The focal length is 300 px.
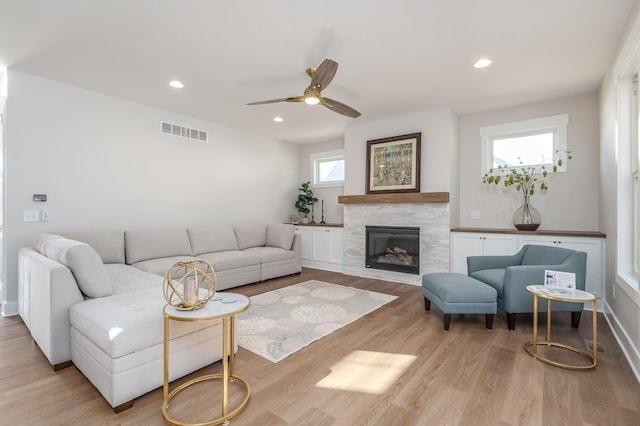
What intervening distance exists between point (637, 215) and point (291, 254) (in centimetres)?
431

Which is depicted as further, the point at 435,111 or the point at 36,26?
the point at 435,111

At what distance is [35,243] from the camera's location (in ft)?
9.88

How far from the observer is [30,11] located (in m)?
2.34

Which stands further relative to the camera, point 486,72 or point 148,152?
point 148,152

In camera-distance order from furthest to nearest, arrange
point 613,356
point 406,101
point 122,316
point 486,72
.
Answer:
1. point 406,101
2. point 486,72
3. point 613,356
4. point 122,316

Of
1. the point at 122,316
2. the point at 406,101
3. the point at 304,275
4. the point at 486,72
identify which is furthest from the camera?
the point at 304,275

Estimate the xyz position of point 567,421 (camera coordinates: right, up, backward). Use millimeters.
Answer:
(1359, -1145, -1646)

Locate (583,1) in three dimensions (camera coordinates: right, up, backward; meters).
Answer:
(1.95, 1.56, -2.22)

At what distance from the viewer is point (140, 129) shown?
172 inches

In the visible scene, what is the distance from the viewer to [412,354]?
2.43 metres

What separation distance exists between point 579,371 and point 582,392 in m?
0.33

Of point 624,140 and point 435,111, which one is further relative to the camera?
point 435,111

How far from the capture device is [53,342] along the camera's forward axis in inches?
83.7

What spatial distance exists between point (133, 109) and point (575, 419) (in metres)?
5.51

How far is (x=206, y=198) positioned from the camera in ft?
17.1

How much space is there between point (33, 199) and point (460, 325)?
4921 millimetres

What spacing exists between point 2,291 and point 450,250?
5.62 meters

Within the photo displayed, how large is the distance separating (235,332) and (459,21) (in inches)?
121

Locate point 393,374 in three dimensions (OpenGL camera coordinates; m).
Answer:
(0.52, -1.15, -2.13)

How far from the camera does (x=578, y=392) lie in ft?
6.28

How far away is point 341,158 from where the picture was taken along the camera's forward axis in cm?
646

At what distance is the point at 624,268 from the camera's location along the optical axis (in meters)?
2.65
